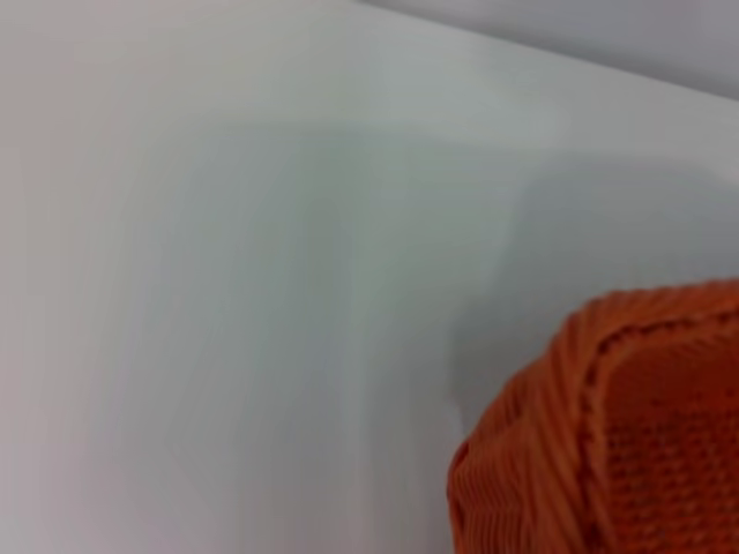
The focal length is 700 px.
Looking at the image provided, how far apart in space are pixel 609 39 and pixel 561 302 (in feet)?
0.501

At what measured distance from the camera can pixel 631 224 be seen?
1.245 ft

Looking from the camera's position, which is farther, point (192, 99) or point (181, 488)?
point (192, 99)

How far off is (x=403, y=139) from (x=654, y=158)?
0.154m

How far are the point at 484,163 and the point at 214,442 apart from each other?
193 millimetres

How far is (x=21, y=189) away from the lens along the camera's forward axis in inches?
11.05

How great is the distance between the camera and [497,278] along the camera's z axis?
33.9 cm

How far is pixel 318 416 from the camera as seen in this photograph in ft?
0.937

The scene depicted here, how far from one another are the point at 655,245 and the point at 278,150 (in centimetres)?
20.7

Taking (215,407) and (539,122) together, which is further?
(539,122)

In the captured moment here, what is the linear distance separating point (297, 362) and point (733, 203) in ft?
0.922

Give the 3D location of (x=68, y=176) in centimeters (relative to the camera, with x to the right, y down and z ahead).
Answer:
(-11.9, -4.2, 28.9)

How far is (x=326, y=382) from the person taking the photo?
0.958 feet

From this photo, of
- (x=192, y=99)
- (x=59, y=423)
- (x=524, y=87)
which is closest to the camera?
(x=59, y=423)

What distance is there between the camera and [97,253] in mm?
282

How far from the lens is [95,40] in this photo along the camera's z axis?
314 mm

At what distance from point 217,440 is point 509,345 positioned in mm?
140

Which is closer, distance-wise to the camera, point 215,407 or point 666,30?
point 215,407

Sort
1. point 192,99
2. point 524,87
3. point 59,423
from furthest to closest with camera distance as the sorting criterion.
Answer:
point 524,87
point 192,99
point 59,423

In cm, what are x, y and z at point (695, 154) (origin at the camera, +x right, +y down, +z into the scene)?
(19.5, -7.4, 41.5)

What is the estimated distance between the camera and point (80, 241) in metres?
0.281

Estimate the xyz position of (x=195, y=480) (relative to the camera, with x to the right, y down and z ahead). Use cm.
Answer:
(-6.1, 7.4, 26.2)

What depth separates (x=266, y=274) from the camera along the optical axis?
30.2 centimetres
